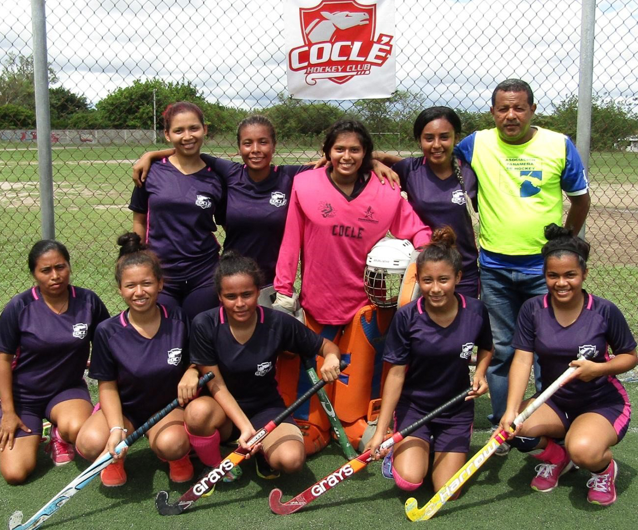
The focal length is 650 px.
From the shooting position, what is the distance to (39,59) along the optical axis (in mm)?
3470

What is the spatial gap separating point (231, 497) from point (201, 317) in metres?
0.85

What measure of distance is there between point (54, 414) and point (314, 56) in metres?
2.40

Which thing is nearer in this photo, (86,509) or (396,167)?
(86,509)

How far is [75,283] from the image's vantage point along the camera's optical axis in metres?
7.09

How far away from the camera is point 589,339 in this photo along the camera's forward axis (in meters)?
2.99

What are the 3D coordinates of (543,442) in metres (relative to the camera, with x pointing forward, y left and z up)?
(3.08, -1.06, -0.84)

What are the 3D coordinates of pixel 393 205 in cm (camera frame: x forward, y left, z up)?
(335, -38, 31)

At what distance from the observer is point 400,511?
2891mm

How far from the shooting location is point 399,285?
10.9 feet

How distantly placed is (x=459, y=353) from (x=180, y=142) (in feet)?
5.87

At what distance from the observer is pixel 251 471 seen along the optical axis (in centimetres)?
327

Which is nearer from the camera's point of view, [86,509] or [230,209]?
[86,509]

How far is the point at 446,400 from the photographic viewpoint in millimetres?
3168

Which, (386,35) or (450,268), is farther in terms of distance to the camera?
(386,35)

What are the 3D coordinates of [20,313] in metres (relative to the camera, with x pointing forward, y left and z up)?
(3.28, 1.51, -0.24)

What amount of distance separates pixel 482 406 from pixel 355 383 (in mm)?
1023

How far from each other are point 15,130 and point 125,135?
1.67 meters

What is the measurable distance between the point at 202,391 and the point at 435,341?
3.82 feet

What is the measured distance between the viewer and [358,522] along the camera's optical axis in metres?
2.80

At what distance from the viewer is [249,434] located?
2.95 meters
